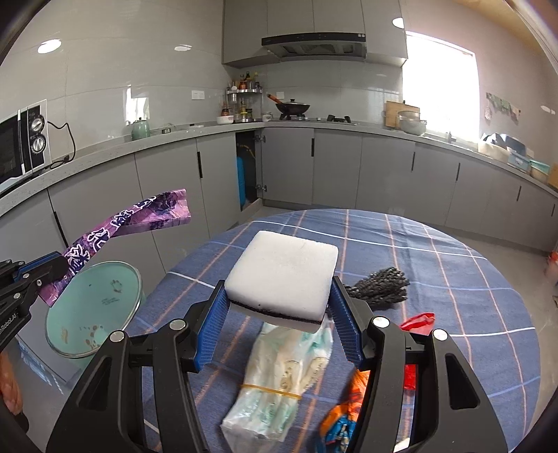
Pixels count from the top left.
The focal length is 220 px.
### From the camera, how far is the dark underside near x=278, y=312? Give it in cm. No need to be exact.
Roughly 10 centimeters.

### Give a pixel on a blue plaid tablecloth, and its distance along the optical axis in cm.
x=453, y=279, 25 centimeters

### How far away does the red scrap near x=417, y=321 sit from the point where this was shot? Give it in cm. No need to be exact.
Roughly 16 centimeters.

